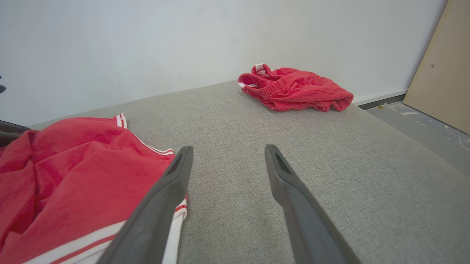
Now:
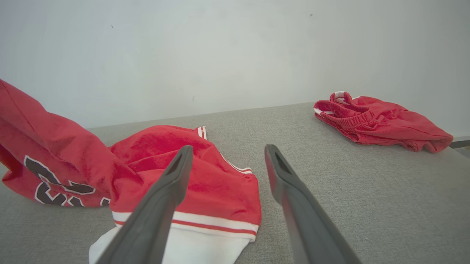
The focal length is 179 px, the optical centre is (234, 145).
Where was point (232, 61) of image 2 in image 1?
[156, 40]
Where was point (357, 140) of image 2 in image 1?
[274, 107]
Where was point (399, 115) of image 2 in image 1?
[312, 81]
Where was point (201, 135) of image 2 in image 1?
[120, 123]
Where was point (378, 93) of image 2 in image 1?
[303, 65]
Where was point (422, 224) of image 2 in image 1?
[325, 172]
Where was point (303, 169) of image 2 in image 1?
[226, 141]
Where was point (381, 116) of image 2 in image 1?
[295, 83]
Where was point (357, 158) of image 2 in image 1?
[275, 124]
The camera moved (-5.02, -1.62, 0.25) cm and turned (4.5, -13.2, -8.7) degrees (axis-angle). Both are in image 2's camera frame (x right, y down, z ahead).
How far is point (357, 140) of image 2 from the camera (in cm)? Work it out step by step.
Same point in image 1: (274, 107)
Lens distortion: small
With the camera's turn undone = (274, 107) rotated by (-4.5, 13.2, 8.7) degrees = (324, 129)
Parallax in x = 324 - 357 = -33 px
Pixels from centre = 324 - 234 = 90 px
Depth = (focal length · move right - pixels from centre · move ahead) / parallax = (179 · (-5.02) - 90 · 0.25) / (-33) = (-898.58 - 22.5) / (-33) = -921.08 / (-33) = 27.9 cm
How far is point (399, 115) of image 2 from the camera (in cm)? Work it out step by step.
Same point in image 1: (312, 81)
Lens distortion: too large to triangulate
Depth by eye ≈ 32.1 cm
